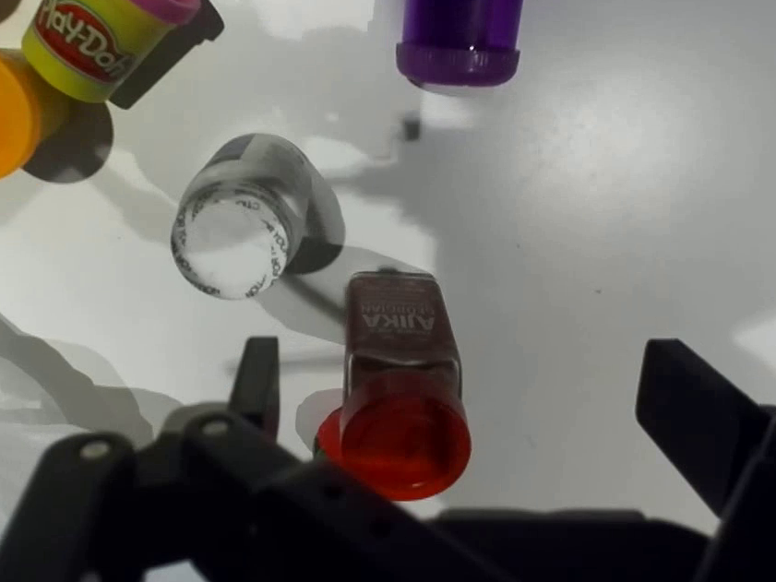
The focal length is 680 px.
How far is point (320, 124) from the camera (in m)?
0.292
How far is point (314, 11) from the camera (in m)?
0.275
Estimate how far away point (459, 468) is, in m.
0.222
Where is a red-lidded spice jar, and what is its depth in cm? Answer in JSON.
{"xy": [402, 447], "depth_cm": 22.6}
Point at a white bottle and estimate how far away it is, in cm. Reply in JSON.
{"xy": [239, 229], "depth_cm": 22.3}
